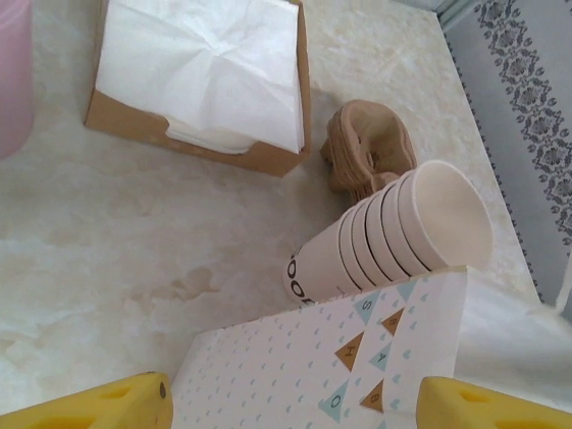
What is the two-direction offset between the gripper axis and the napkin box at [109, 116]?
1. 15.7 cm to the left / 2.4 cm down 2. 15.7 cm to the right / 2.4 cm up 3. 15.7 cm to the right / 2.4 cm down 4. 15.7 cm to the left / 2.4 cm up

4

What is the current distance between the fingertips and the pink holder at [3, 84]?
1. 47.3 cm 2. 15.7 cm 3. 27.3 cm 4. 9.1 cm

3

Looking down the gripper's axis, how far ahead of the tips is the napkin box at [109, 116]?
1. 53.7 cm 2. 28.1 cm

2

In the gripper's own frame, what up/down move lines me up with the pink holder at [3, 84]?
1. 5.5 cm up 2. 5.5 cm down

1

